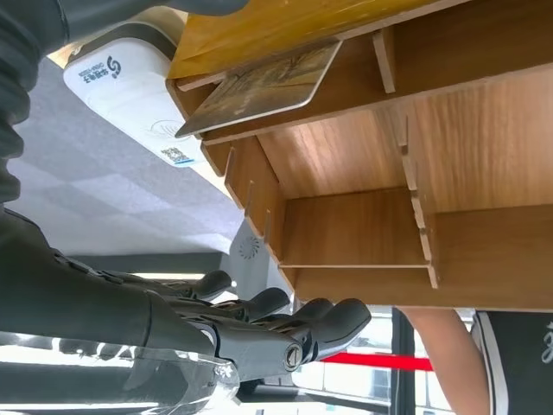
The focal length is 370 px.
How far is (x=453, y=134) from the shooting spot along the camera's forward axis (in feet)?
0.658

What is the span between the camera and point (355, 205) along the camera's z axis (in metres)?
0.244

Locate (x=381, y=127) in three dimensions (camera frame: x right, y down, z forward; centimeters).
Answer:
(5.9, -4.5, 21.1)

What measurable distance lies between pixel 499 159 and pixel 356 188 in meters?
0.082

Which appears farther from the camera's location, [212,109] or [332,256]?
[332,256]

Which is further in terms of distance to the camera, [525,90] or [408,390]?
[408,390]

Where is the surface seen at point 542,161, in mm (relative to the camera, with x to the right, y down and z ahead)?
(140, -24, 197)

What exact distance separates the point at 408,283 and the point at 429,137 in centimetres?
8.8

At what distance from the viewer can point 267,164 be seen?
0.252m

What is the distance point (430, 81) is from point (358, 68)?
35 mm

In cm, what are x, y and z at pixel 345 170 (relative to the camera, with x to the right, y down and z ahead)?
(4.4, -2.3, 23.9)

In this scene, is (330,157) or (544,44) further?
(330,157)

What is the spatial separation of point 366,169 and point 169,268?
3750 mm

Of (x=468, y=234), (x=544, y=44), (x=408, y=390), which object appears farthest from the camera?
(x=408, y=390)

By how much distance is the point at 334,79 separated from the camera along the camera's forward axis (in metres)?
0.169

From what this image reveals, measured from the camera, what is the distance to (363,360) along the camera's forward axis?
4.997ft

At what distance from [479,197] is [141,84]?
219mm

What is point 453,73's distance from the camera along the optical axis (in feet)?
0.459

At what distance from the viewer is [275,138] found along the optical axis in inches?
9.37

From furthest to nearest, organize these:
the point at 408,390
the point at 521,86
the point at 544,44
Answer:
the point at 408,390 > the point at 521,86 > the point at 544,44

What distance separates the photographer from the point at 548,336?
28.24 inches

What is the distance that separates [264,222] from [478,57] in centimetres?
14.8

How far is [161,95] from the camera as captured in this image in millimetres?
242
